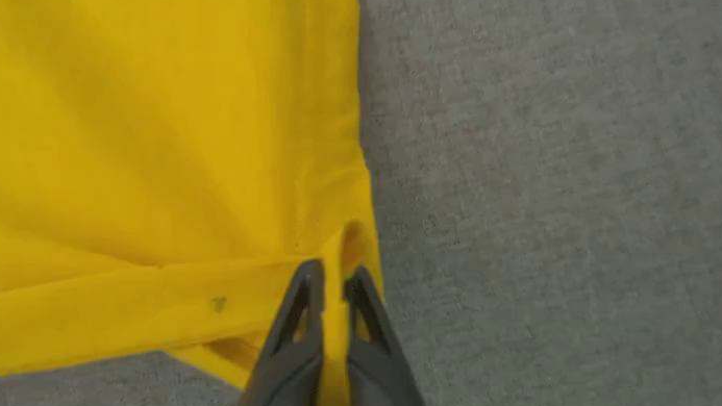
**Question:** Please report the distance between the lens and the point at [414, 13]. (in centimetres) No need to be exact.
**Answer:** 15

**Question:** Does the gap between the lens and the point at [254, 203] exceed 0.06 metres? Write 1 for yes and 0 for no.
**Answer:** 1

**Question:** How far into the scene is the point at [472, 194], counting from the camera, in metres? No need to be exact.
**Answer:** 0.14

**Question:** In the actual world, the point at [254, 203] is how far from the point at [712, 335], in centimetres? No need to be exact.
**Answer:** 12

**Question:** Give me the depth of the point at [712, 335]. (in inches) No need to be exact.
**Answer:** 5

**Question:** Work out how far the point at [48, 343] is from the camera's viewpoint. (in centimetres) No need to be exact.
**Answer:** 13

